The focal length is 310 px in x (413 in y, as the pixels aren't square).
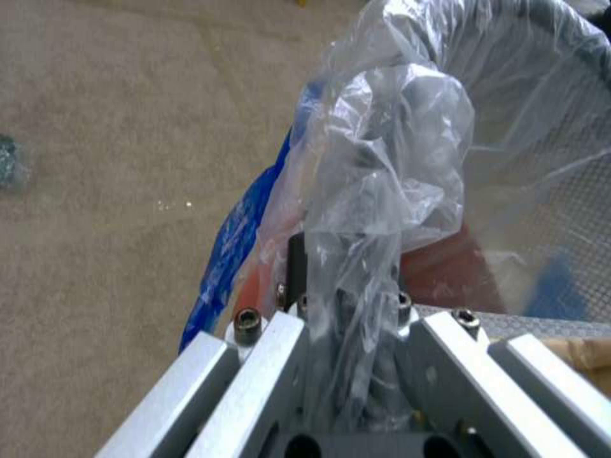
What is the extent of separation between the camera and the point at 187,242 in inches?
21.52

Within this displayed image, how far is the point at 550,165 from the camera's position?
17.9 cm

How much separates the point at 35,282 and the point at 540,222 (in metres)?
0.576

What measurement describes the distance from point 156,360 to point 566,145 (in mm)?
469

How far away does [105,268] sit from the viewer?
0.470m

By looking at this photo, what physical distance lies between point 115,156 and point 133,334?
296 millimetres

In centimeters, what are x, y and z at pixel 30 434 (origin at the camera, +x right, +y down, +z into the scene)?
(-30.7, 17.2, 34.1)

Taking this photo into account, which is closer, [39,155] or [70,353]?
[70,353]

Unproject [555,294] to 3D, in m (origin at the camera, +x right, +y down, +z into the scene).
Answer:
(0.168, 0.033, 0.207)

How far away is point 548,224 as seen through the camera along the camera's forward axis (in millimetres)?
195

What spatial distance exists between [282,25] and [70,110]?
86.0 cm

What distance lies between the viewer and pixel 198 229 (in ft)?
1.873

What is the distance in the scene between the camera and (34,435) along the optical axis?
13.47 inches

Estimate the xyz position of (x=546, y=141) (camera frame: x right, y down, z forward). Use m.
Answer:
(0.134, -0.037, 0.171)

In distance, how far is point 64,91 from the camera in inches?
24.84

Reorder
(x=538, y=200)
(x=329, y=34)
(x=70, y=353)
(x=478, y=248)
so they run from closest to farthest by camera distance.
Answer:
(x=538, y=200) < (x=478, y=248) < (x=70, y=353) < (x=329, y=34)

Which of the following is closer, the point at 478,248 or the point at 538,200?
the point at 538,200

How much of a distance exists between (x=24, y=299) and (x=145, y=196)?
212 mm

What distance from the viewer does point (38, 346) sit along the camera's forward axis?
1.269 ft

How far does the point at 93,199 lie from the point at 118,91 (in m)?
0.260

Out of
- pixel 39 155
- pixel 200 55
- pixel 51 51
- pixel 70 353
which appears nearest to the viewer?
pixel 70 353

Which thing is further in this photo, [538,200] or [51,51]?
[51,51]

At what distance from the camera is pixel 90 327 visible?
41.9 centimetres
